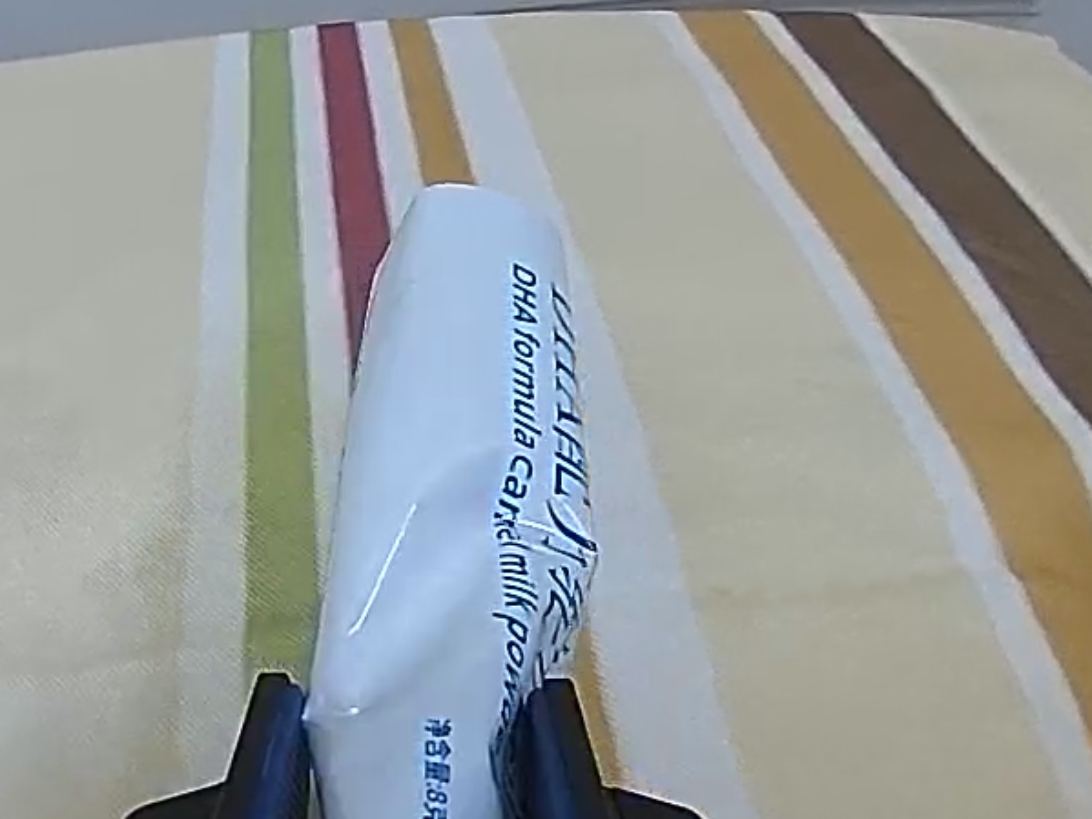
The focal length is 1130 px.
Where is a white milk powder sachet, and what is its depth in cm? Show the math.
Position in the image: (462, 498)
Opposite edges: (316, 650), (566, 659)
Span in pixels = √((566 − 316)² + (659 − 650)²) = 250 px
Real span ≈ 2.7 cm
Depth = focal length × real span / span in pixels = 1130 × 2.7 / 250 = 12.2 cm
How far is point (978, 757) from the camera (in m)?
0.151
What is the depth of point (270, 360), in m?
0.217
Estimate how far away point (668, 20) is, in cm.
31.6
